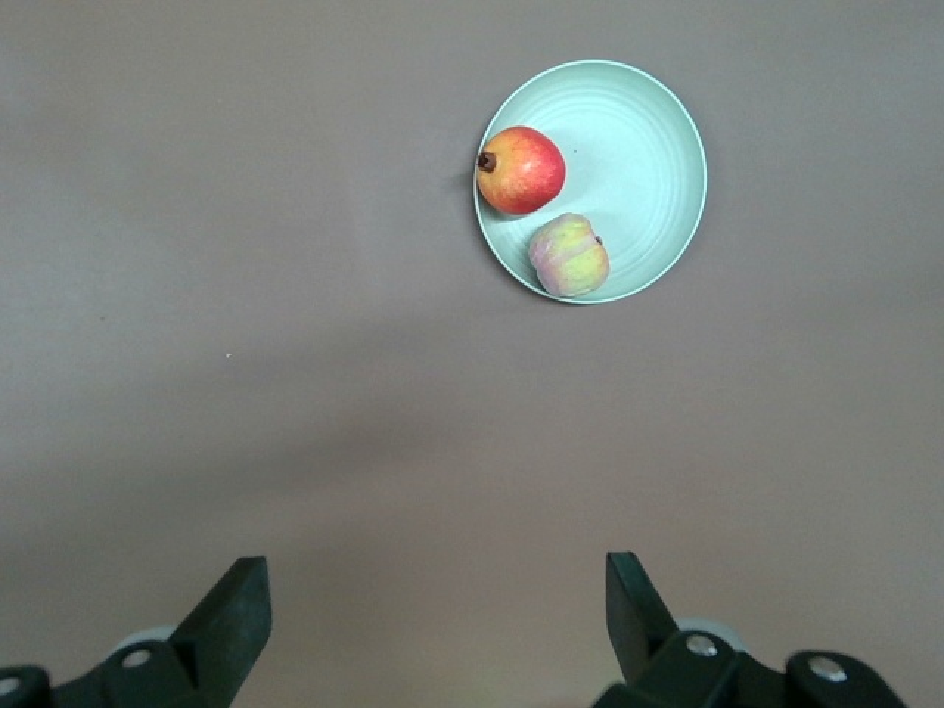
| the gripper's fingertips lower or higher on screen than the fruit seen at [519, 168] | lower |
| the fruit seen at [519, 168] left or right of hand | right |
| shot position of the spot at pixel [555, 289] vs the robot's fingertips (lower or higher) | higher |
